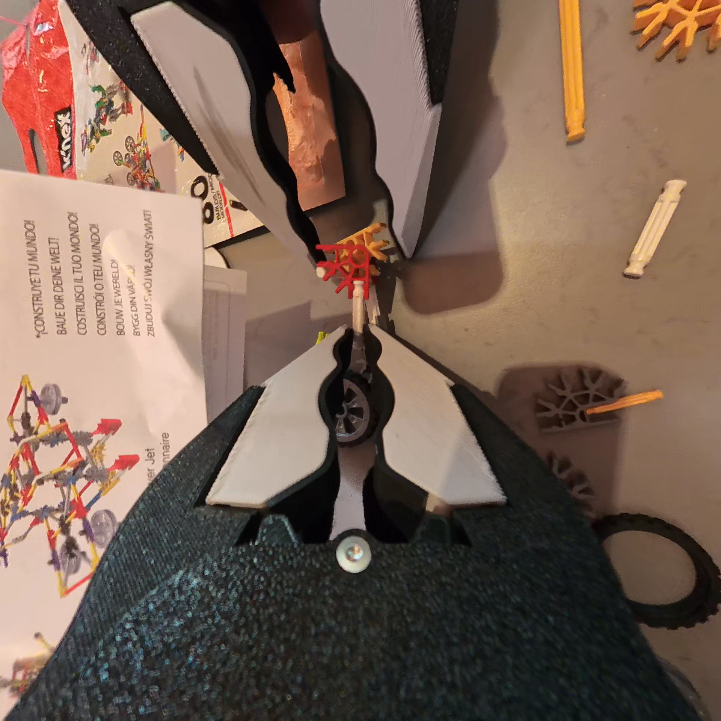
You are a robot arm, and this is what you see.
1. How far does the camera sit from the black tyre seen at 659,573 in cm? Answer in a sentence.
The black tyre seen at 659,573 sits about 12.6 centimeters away.
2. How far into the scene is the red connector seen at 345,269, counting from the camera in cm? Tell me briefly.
Close to 13.7 centimeters.
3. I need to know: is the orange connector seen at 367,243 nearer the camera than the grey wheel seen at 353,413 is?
Yes.
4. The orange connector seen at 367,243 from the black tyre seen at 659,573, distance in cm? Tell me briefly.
Somewhere around 18.7 centimeters.
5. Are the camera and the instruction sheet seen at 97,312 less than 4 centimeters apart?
No.
